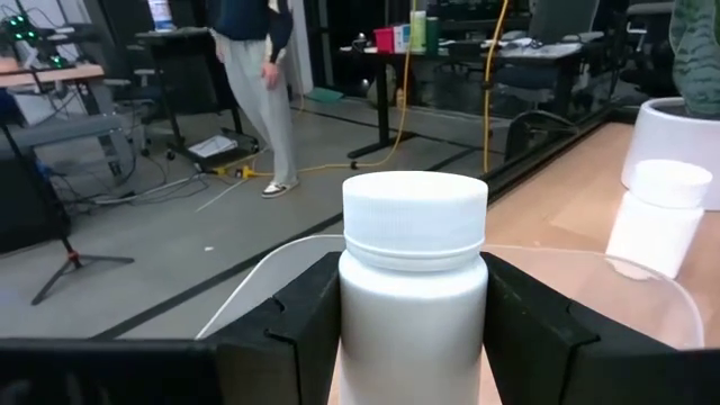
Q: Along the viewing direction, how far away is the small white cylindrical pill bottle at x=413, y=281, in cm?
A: 8.7 cm
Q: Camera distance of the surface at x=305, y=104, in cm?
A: 424.2 cm
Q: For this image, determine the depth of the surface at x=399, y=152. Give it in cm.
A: 272.6 cm
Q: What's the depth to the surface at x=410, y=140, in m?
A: 2.946 m
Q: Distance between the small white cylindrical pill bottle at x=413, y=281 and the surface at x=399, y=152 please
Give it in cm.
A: 268.5 cm
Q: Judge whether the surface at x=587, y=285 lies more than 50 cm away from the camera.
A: nope
